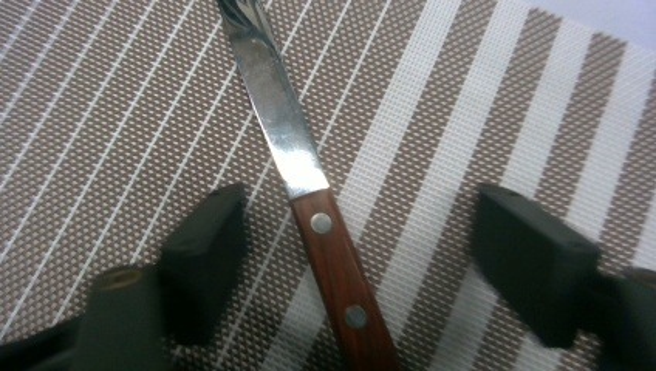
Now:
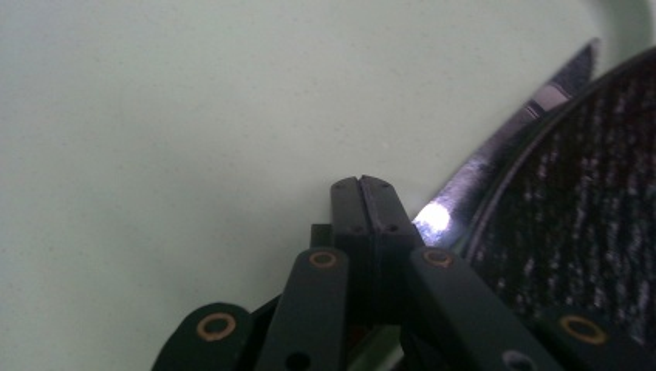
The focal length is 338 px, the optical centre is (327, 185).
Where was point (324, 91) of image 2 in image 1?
out of view
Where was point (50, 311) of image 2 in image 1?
out of view
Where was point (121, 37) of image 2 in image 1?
out of view
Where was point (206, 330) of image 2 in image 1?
on the gripper
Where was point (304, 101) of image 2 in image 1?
out of view
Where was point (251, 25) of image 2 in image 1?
out of view
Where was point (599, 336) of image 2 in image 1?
on the gripper
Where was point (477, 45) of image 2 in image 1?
out of view
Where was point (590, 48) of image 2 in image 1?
out of view
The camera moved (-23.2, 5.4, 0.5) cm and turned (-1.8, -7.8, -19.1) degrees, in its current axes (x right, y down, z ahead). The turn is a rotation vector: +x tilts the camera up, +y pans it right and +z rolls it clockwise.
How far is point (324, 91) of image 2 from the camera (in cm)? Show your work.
Same point in image 1: out of view, so can't triangulate
Estimated depth ≈ 12.0 cm
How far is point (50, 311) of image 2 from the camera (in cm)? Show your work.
Same point in image 1: out of view, so can't triangulate
Estimated depth ≈ 11.8 cm
